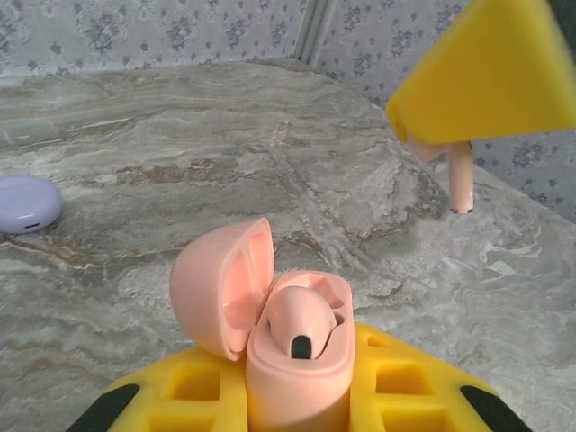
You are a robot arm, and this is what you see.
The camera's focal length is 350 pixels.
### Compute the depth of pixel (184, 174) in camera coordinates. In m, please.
About 0.341 meters

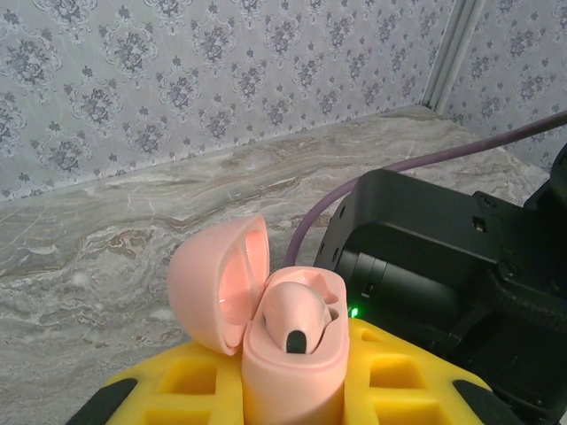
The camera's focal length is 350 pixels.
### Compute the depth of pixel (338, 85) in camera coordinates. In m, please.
About 0.679 meters

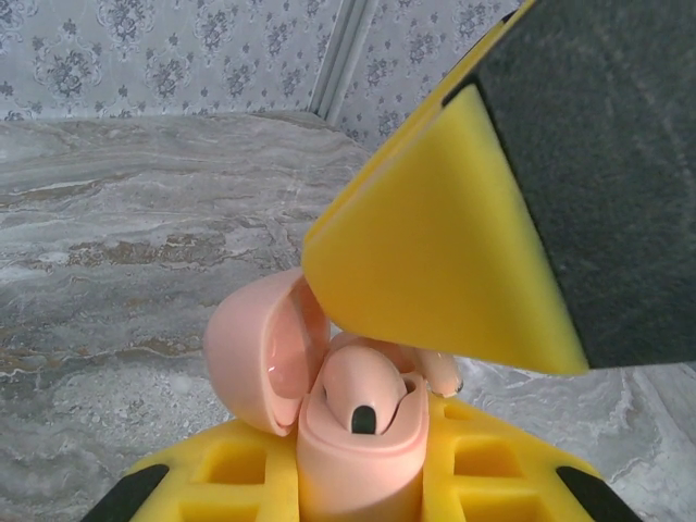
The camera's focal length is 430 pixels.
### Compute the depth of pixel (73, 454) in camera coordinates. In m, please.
About 0.209 meters

